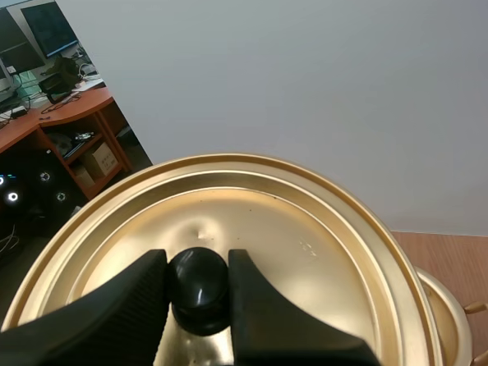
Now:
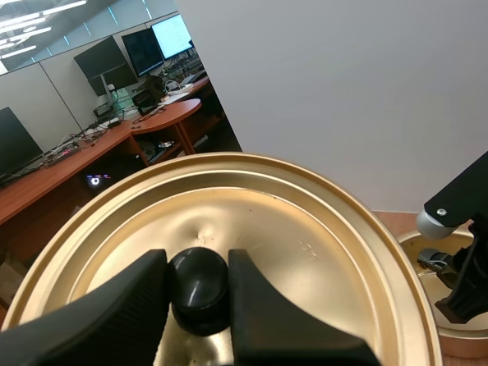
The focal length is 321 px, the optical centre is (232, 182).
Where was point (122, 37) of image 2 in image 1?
[22, 10]
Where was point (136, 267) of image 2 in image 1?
on the gripper
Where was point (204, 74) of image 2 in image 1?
hidden
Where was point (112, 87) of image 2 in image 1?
[13, 70]
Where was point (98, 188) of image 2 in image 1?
[2, 189]
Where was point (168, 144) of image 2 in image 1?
[86, 136]
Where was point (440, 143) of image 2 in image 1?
[365, 159]
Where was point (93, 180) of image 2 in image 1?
out of view
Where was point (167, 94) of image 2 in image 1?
[82, 79]
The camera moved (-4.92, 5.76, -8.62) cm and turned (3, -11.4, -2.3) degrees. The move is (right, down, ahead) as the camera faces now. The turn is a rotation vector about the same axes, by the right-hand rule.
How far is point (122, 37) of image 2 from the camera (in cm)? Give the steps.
Same point in image 1: (22, 10)
Lens distortion: small
With the camera's turn undone = (22, 10) rotated by (-3, 11.4, 2.3) degrees = (113, 40)
Disparity in x = 113 - 122 = -9 px, too small to triangulate
Depth ≈ 257.8 cm
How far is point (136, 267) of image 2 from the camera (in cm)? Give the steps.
Same point in image 1: it moves with the camera, so can't triangulate
Depth ≈ 10.0 cm
